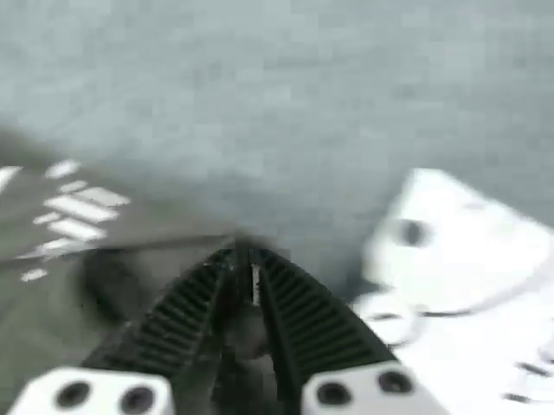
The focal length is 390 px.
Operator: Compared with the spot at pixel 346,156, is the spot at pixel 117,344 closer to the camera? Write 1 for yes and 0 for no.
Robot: 1
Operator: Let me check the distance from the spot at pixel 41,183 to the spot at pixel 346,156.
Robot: 0.107 metres.
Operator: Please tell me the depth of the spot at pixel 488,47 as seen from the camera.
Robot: 0.134 metres.
